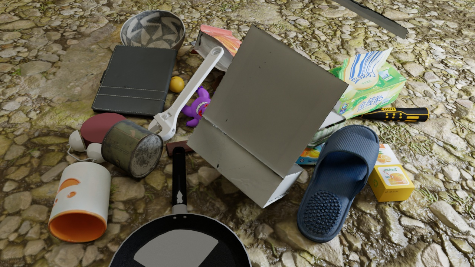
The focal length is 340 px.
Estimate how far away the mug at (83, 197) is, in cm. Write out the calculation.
Endpoints: (79, 161), (79, 242)
True size: about 13.2 cm
Size in pixels = 242 - 161 = 81 px
Distance from the camera = focal length * true size / size in pixels = 340 * 13.2 / 81 = 55.4 cm
